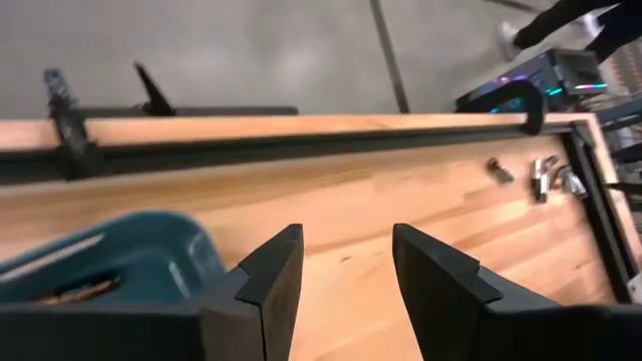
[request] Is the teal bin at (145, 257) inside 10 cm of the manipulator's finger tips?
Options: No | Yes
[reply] No
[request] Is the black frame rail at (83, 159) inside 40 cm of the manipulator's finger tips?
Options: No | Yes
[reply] Yes
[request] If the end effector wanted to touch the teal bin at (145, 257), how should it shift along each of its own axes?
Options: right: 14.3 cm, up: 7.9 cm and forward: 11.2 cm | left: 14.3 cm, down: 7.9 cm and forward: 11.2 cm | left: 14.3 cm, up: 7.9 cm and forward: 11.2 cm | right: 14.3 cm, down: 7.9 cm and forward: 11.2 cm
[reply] left: 14.3 cm, down: 7.9 cm and forward: 11.2 cm
